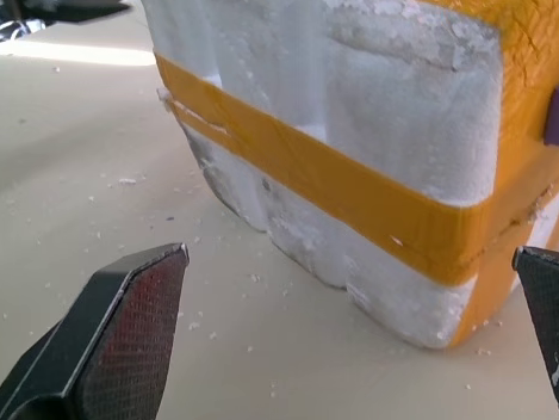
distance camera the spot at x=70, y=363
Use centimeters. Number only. 6.0
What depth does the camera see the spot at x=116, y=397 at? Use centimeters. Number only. 6.5
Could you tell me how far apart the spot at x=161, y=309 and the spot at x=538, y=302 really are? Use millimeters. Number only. 74
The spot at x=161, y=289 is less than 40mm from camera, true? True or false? false
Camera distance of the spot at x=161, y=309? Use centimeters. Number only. 8.6
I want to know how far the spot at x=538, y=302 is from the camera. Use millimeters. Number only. 93
